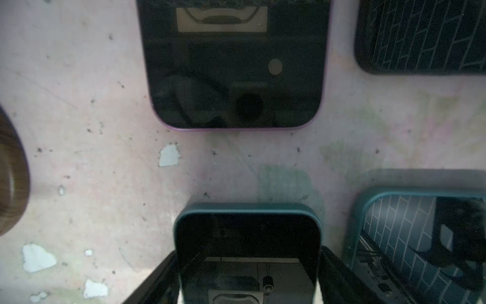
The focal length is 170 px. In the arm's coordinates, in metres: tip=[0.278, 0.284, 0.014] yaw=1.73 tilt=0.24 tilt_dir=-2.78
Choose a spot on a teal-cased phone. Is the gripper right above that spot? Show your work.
Teal-cased phone: at (247, 236)
Going straight down, the gripper lands at: (245, 257)
Offset right in the picture ≈ 0.001 m
Offset up in the picture ≈ 0.018 m
Picture right, in the arm's axes = (cos(yaw), sin(yaw)) = (cos(1.73), sin(1.73)) = (-0.159, 0.987)
Picture up, in the arm's axes = (-sin(yaw), cos(yaw)) = (-0.987, -0.159)
Move = offset right × picture right + offset up × picture up = 0.001 × (-0.159, 0.987) + 0.018 × (-0.987, -0.159) = (-0.018, -0.002) m
Target = tip + move = (0.278, 0.284) + (-0.018, -0.002) = (0.260, 0.282) m
Length of the move = √((-0.018)² + (-0.002)²) = 0.018 m
Lined up (within 0.02 m)? 0.018 < 0.02, so yes
